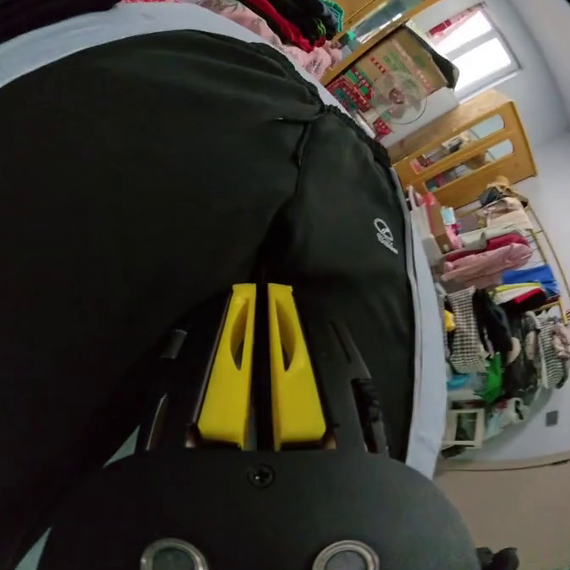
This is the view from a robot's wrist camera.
Q1. In this picture, how far from the camera is point (49, 238), in meters?
A1. 0.097 meters

Q2. In this picture, how far from the camera is point (344, 88), in meters?
A2. 1.986 meters

Q3. In this picture, how far from the camera is point (158, 234), in meters?
A3. 0.146 meters

Q4. In this picture, how far from the camera is point (63, 401), in meters?
A4. 0.085 meters

Q5. In this picture, how far from the camera is point (409, 316), in meters?
A5. 0.362 meters

Q6. In this picture, how far from the camera is point (152, 221), in meters?
A6. 0.145 meters

Q7. How far is point (228, 264) from where the picture was taken, in meters?
A7. 0.177 meters

Q8. What's the distance between point (152, 221) and point (344, 88), in meters?
A8. 2.835 meters

